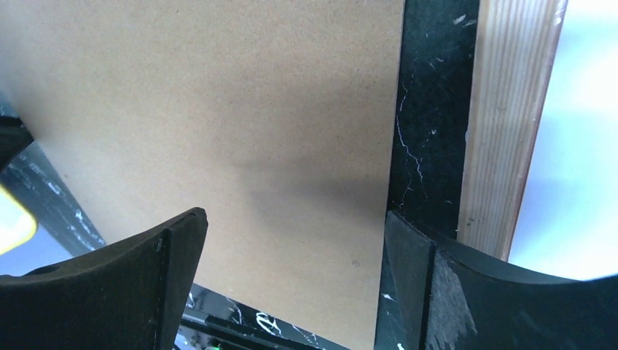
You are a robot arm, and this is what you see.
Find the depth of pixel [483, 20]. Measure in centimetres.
9.0
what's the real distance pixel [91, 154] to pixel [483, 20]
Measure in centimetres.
27.5
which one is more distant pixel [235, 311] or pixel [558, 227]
pixel [235, 311]
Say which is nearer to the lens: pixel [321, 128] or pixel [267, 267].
pixel [321, 128]
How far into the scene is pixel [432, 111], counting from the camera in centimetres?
11.3
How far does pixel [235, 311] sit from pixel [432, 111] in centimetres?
28.9
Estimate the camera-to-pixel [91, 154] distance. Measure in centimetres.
24.8
